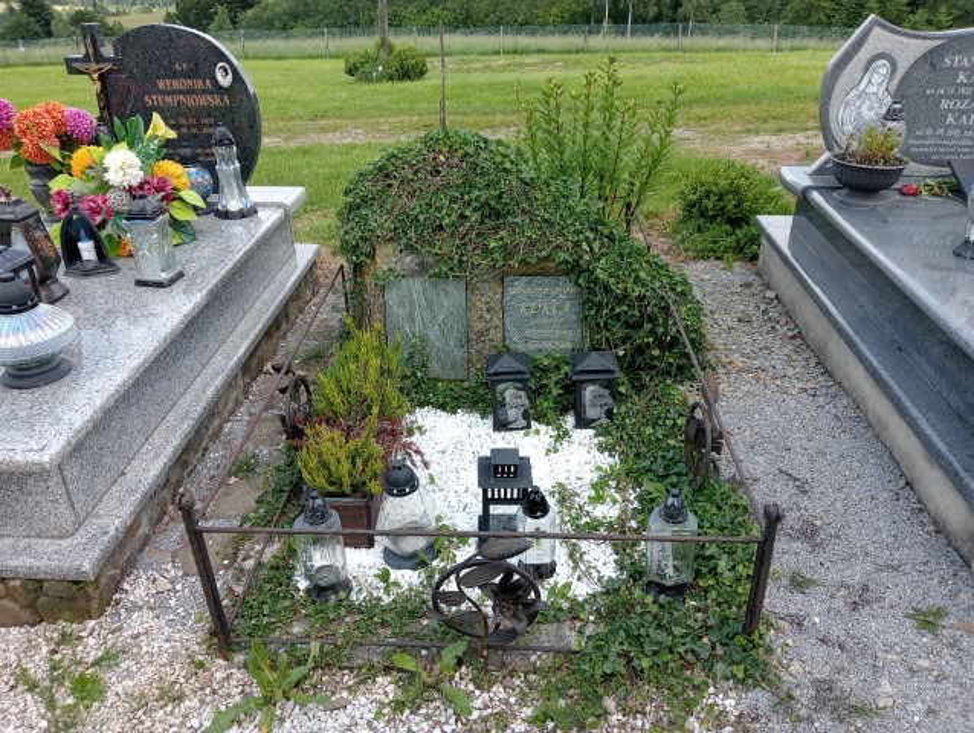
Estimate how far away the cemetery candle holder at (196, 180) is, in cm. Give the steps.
Edge pixels: (186, 146), (210, 213)
True size ~ 29.7 cm
Apparent size = sqrt((210 - 186)**2 + (213 - 146)**2) = 71 px
Focal length ~ 790 px
Depth = focal length * true size / apparent size = 790 * 29.7 / 71 = 330.5 cm
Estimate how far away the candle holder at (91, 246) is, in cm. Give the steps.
Edge pixels: (72, 206), (108, 274)
True size ~ 26.7 cm
Apparent size = sqrt((108 - 72)**2 + (274 - 206)**2) = 77 px
Depth = focal length * true size / apparent size = 790 * 26.7 / 77 = 273.9 cm
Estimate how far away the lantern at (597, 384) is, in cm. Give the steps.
Edge pixels: (589, 351), (592, 428)
True size ~ 24.8 cm
Apparent size = sqrt((592 - 589)**2 + (428 - 351)**2) = 77 px
Depth = focal length * true size / apparent size = 790 * 24.8 / 77 = 254.4 cm
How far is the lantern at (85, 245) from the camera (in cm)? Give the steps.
Edge pixels: (73, 206), (108, 274)
True size ~ 26.6 cm
Apparent size = sqrt((108 - 73)**2 + (274 - 206)**2) = 76 px
Depth = focal length * true size / apparent size = 790 * 26.6 / 76 = 276.5 cm
